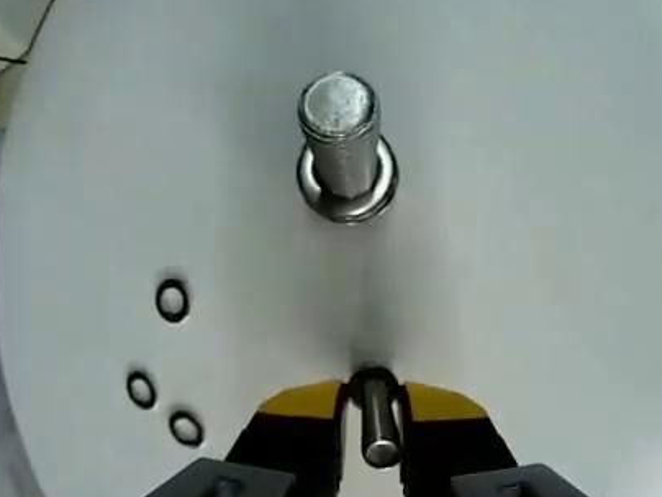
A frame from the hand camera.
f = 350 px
<question>closest to cam between the table at [608, 159] and the large bolt at [344, 146]?
[A] the large bolt [B] the table</question>
<answer>[A]</answer>
<question>closest to cam between pixel [469, 312] and the small bolt at [379, 433]?
[A] the small bolt at [379, 433] [B] pixel [469, 312]</question>
<answer>[A]</answer>
<question>closest to cam between pixel [471, 417] and pixel [546, 51]?
[A] pixel [471, 417] [B] pixel [546, 51]</question>
<answer>[A]</answer>
<question>How far into the scene is pixel [620, 192], counting from the camera?
[A] 12.6cm [B] 20.9cm [C] 34.7cm [D] 57.6cm</question>
<answer>[A]</answer>
<question>i need the depth for pixel [200, 384]
[A] 24.4cm [B] 7.7cm [C] 43.3cm [D] 13.7cm</question>
<answer>[D]</answer>
